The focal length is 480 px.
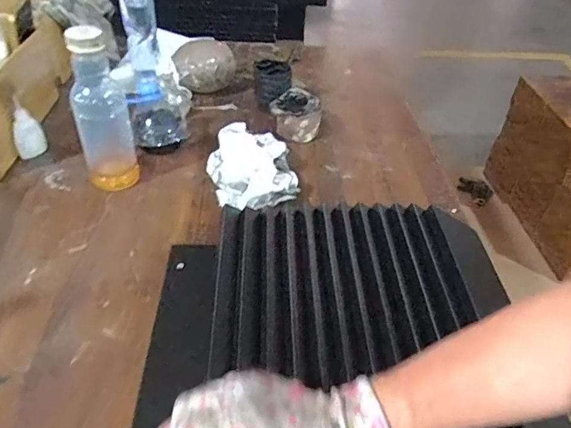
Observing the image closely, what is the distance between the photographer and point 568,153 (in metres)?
1.35

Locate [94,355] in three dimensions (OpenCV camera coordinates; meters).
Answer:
(-0.185, 0.138, 0.478)

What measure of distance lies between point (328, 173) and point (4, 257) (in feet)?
1.39

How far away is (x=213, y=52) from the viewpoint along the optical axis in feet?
2.87

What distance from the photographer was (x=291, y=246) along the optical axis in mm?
532

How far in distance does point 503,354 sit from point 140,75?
82.7cm

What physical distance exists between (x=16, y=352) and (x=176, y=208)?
25.2cm

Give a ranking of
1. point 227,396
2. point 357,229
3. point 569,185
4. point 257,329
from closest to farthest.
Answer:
point 227,396
point 257,329
point 357,229
point 569,185

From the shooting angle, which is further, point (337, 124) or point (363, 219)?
point (337, 124)

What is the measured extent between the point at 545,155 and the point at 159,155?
1176mm

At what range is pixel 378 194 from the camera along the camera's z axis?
0.69m

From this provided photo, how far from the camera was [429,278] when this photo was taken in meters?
0.50

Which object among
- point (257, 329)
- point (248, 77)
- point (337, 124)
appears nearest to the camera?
point (257, 329)

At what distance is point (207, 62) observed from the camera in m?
0.85

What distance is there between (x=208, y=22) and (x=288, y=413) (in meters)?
1.48

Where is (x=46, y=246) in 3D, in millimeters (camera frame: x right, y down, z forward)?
(-279, 38, 583)

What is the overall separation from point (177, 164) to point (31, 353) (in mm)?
340

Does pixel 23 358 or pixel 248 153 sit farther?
pixel 248 153

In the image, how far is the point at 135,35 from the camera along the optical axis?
2.913ft

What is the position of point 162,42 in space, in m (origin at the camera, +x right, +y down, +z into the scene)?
(-0.264, -0.369, 1.063)

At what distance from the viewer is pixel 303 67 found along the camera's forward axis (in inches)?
38.73

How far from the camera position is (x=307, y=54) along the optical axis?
1.03 metres

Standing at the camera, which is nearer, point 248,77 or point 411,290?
point 411,290
